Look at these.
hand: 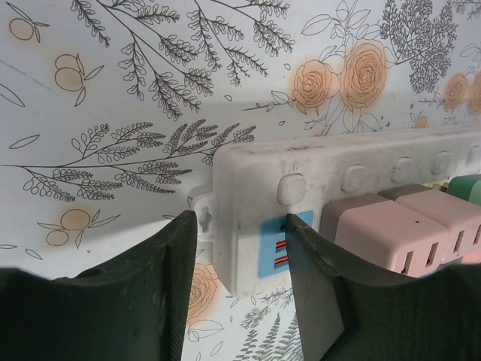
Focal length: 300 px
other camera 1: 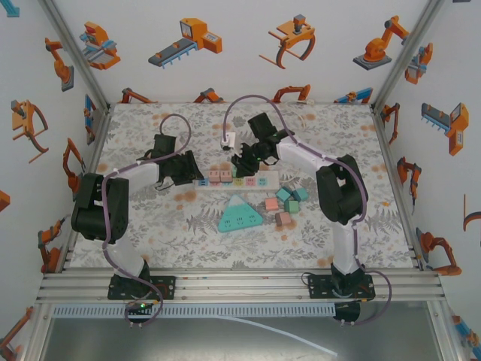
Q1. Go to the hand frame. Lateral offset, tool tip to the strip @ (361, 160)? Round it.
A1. 7 centimeters to the right.

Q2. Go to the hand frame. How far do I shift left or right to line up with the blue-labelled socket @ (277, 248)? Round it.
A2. 2 centimeters to the right.

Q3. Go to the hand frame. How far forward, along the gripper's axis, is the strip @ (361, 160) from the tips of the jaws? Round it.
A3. 3 centimeters.

